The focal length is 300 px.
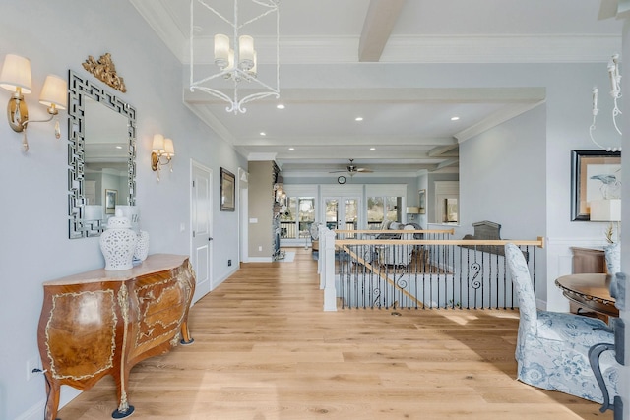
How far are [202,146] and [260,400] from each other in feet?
12.0

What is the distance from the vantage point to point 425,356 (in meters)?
2.69

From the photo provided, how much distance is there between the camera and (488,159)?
525cm

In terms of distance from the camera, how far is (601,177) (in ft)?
12.3

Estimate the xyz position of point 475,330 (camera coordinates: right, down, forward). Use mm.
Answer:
(1720, 1294, 3240)

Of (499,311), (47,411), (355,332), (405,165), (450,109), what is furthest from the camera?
(405,165)

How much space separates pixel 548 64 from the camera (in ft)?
11.9

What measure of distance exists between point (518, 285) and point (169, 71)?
13.0ft

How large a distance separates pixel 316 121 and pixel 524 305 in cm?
419

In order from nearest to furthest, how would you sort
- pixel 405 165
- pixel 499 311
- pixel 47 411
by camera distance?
1. pixel 47 411
2. pixel 499 311
3. pixel 405 165

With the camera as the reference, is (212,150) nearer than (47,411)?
No

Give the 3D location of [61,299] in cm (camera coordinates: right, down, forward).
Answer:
(-148, 52, 177)

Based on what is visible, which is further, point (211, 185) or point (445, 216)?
point (445, 216)

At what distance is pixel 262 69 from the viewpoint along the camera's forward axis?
3.65 metres

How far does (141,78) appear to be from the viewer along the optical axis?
2879mm

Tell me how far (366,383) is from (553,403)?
1258mm

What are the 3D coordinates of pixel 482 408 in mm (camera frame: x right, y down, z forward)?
(1114, 1320, 2014)

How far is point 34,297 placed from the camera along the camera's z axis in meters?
1.78

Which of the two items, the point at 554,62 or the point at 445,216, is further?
the point at 445,216

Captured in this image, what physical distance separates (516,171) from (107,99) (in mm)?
5046

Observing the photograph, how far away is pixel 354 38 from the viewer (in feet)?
11.4

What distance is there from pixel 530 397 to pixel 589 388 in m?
0.39

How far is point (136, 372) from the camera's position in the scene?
2434 mm
